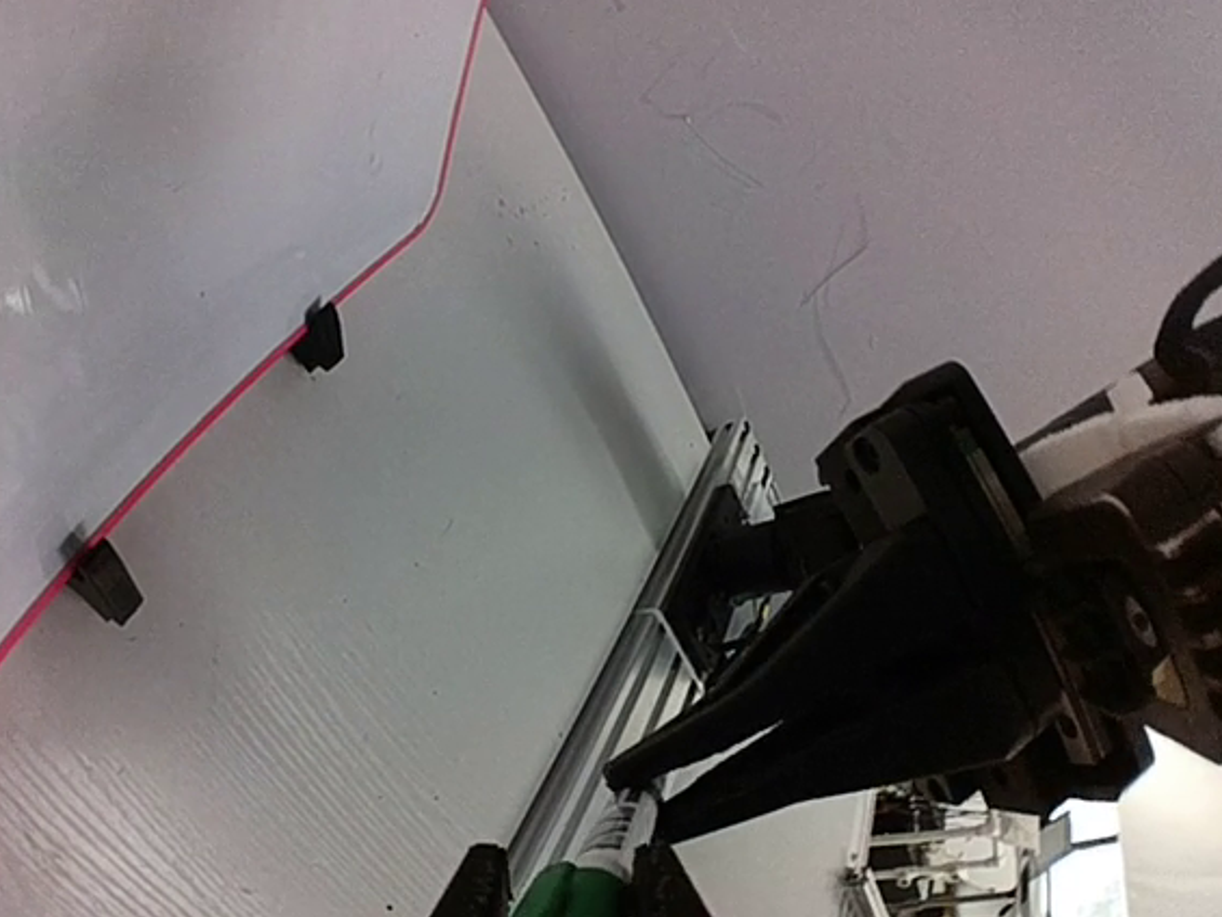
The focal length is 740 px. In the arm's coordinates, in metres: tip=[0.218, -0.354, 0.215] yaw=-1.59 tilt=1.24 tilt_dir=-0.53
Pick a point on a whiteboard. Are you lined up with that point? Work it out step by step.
Whiteboard: pixel (145, 171)
Spot straight below the gripper: (81, 818)
Offset right in the picture: about -0.076 m (as if seen from straight overhead; perspective puts the point's pixel right of the landing spot)
Offset up in the picture: about 0.158 m
Picture right, in the arm's axes = (cos(yaw), sin(yaw)) = (cos(-1.59), sin(-1.59)) = (-0.019, -1.000)
Picture up, in the arm's axes = (-sin(yaw), cos(yaw)) = (1.000, -0.019)
Move = offset right * picture right + offset up * picture up = -0.076 * (-0.019, -1.000) + 0.158 * (1.000, -0.019) = (0.159, 0.073) m
Target = tip + move = (0.218, -0.354) + (0.159, 0.073) = (0.377, -0.281) m
Distance to move = sqrt(0.159^2 + 0.073^2) = 0.175 m
Lined up (within 0.02 m)? 0.175 >= 0.02, so no
